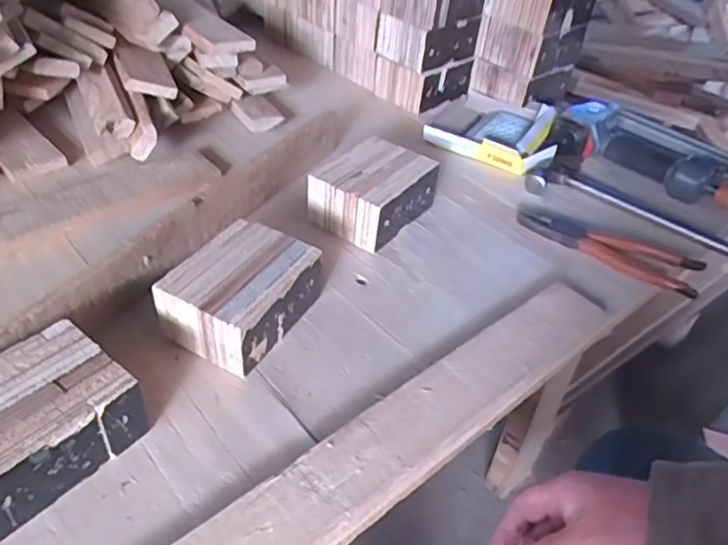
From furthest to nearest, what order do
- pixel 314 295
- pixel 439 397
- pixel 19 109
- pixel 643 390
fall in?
pixel 643 390 → pixel 19 109 → pixel 314 295 → pixel 439 397

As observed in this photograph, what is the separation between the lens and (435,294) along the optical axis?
625 millimetres

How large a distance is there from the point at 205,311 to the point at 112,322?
4.02 inches

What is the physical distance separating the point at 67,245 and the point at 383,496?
41.0cm

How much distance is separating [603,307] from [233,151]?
467 mm

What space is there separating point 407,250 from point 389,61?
35.7cm

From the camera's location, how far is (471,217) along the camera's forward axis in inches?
28.35

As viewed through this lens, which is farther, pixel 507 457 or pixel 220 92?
pixel 507 457

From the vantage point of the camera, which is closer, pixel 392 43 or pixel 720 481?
pixel 720 481

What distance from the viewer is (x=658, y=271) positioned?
0.67 metres

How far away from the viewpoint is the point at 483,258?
677 mm

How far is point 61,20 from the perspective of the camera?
0.70m

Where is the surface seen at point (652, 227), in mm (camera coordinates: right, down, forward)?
(337, -52, 729)

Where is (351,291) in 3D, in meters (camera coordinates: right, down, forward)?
(-0.013, 0.019, 0.614)

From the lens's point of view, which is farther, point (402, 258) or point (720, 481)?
point (402, 258)

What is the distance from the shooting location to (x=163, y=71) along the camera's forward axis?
76.4 cm

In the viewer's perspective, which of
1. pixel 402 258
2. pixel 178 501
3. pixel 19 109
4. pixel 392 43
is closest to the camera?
pixel 178 501

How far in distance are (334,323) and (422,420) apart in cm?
13.9

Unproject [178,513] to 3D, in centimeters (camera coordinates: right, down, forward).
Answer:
(-12.8, 16.6, 42.8)

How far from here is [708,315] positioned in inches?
57.18

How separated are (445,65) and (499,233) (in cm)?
30.6

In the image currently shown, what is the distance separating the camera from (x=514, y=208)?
0.73 m

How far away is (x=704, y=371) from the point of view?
1.47 metres
